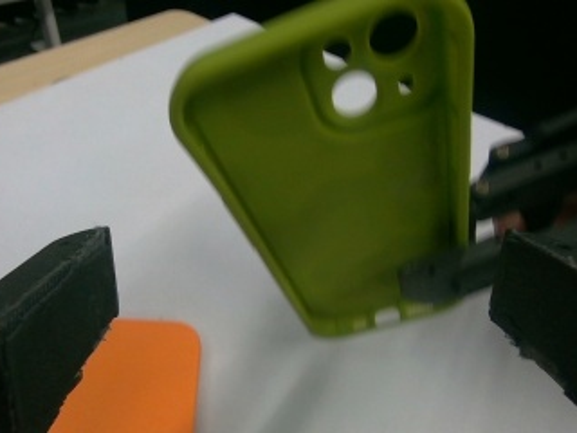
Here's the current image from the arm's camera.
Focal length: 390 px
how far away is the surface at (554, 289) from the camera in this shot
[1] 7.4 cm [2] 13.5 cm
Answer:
[1]
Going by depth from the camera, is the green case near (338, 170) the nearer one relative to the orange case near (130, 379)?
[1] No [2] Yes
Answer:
[2]
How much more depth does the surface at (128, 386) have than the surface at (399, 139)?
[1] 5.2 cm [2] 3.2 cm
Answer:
[1]
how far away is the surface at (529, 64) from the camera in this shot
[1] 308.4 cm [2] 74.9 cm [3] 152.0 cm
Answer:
[2]
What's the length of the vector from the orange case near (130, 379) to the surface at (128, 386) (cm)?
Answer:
0.3 cm
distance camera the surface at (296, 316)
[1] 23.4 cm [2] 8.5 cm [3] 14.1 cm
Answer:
[1]
